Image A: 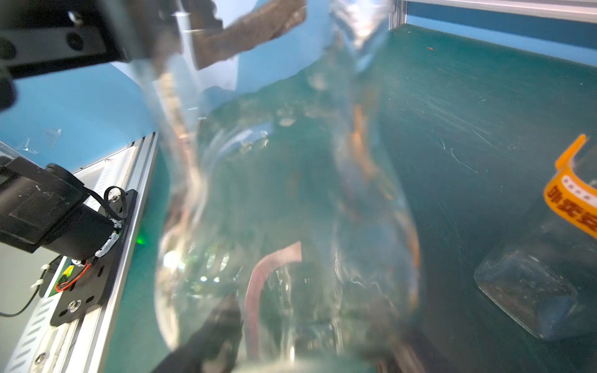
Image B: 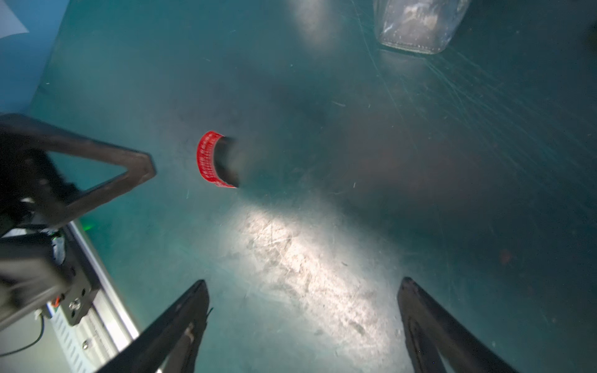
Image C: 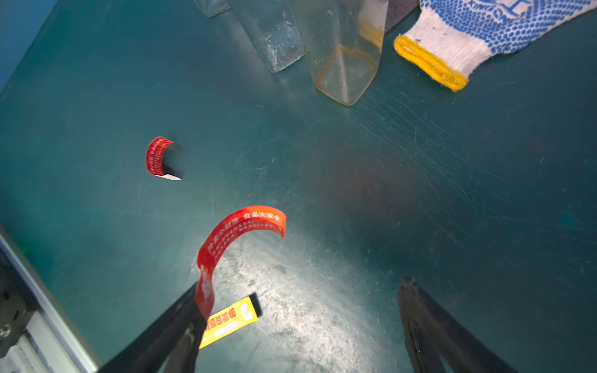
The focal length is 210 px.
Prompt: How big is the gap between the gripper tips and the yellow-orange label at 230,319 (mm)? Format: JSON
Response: {"answer_mm": 150}

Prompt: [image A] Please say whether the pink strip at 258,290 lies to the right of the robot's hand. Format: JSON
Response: {"answer": false}

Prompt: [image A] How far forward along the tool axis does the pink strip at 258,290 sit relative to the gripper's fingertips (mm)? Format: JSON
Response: {"answer_mm": 91}

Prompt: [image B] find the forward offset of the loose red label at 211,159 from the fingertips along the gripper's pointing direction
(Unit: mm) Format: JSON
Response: {"answer_mm": 135}

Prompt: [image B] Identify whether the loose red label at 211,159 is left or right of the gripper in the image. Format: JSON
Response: {"answer": "left"}

